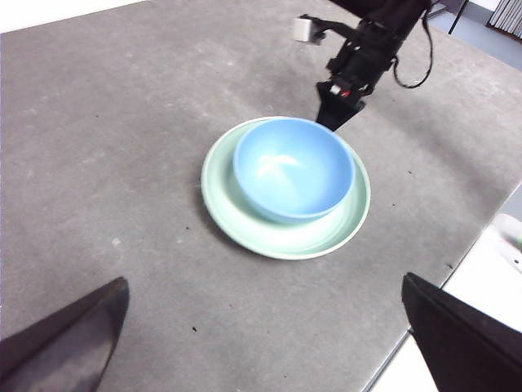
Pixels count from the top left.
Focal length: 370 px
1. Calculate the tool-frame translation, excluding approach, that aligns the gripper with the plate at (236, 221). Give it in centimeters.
Shift 3.7 cm to the left and 11.1 cm down.
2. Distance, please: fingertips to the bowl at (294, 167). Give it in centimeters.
That's about 41.0 cm.
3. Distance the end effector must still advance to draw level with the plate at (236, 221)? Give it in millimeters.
That'd be 296 mm.
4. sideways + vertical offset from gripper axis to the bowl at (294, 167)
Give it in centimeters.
To line the gripper up with the bowl at (294, 167) in its own frame, it should move 3.7 cm to the right and 7.3 cm down.
